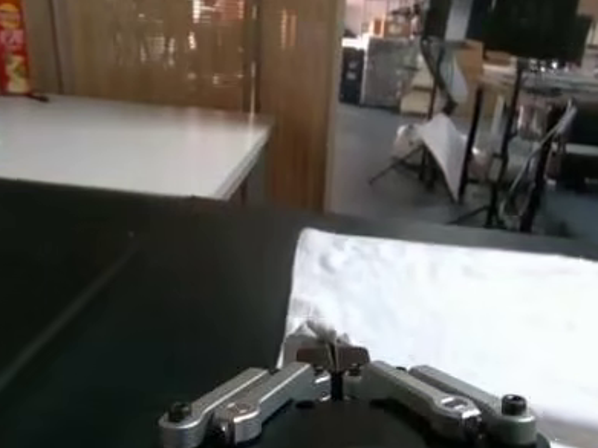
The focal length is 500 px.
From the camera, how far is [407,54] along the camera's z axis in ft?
19.166

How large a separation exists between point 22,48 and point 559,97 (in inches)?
77.74

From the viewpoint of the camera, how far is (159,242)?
481mm

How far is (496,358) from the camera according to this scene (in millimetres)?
340

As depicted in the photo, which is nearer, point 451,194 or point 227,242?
point 227,242

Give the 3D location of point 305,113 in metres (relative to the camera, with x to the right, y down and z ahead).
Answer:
(0.013, -0.228, 1.048)

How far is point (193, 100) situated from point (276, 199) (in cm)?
34.8

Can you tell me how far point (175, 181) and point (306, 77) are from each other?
472 millimetres

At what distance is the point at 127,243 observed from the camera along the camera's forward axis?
0.473 m

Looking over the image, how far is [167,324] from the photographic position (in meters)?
0.359

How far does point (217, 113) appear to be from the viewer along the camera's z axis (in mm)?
1093

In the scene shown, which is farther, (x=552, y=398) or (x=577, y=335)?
(x=577, y=335)

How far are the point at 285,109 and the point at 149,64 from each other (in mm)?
395

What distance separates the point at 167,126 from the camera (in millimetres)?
947

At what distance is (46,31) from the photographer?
4.073ft

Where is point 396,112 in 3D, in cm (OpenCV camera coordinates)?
(116.0, -131.7, 594.3)

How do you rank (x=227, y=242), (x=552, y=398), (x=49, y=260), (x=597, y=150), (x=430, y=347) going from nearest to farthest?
1. (x=552, y=398)
2. (x=430, y=347)
3. (x=49, y=260)
4. (x=227, y=242)
5. (x=597, y=150)

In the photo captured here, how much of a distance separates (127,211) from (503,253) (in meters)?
0.393

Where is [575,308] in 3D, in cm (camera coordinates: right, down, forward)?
(22.8, 6.9, 40.5)

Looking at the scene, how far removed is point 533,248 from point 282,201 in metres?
0.710

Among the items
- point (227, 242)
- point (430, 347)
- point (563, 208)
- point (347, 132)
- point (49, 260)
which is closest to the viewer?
point (430, 347)

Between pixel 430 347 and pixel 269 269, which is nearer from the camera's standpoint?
pixel 430 347

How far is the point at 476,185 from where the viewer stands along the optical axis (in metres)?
3.440
